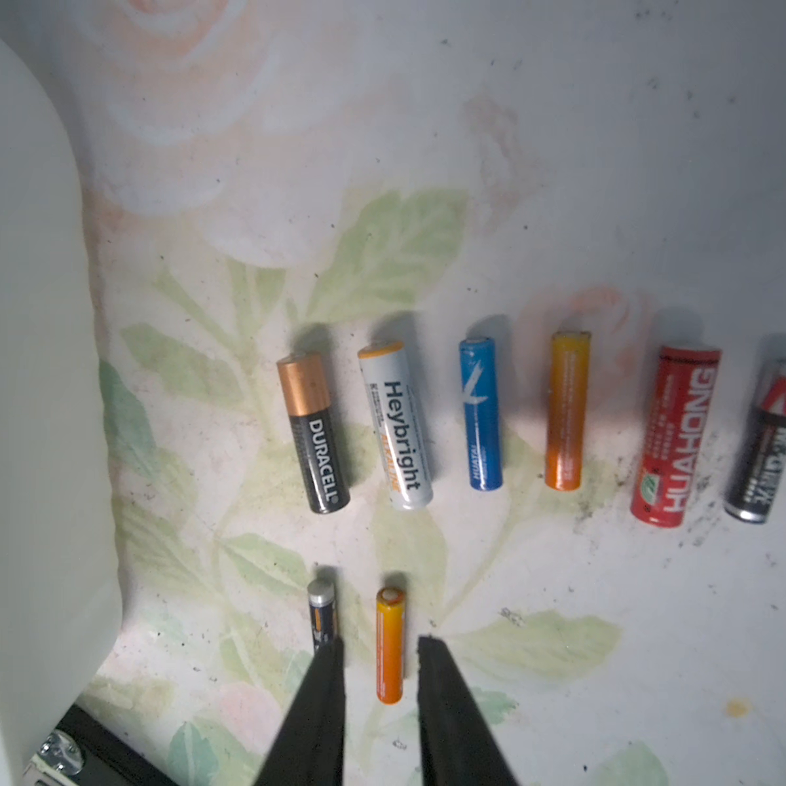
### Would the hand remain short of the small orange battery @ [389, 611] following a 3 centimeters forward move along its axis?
Yep

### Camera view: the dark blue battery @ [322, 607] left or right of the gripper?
Left

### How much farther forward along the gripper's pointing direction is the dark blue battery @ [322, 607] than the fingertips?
5.0 centimeters

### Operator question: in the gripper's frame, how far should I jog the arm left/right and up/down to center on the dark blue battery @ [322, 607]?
Left 1.7 centimeters, down 4.6 centimeters

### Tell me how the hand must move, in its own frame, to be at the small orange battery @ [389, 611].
Right 0.7 centimeters, down 4.3 centimeters, forward 4.7 centimeters

